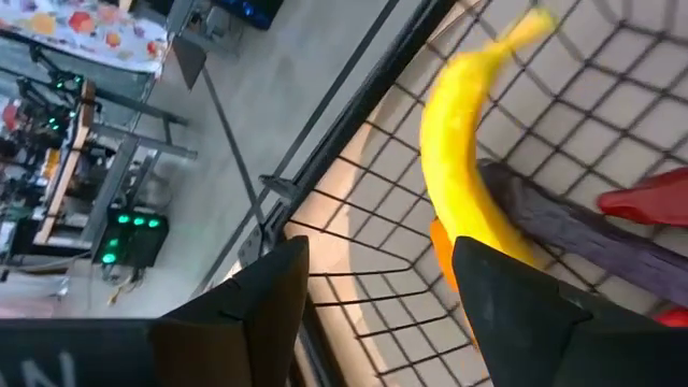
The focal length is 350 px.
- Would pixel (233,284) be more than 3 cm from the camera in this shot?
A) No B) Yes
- B)
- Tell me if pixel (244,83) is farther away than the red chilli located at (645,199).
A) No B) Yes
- B)
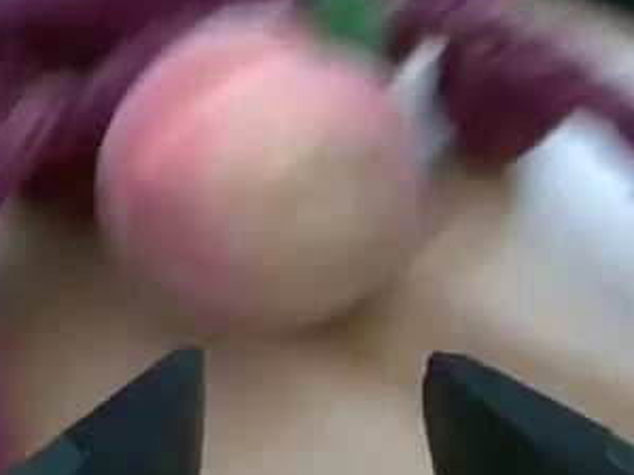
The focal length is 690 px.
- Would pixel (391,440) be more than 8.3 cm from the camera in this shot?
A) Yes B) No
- A)
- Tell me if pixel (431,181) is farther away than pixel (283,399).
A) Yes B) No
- A)
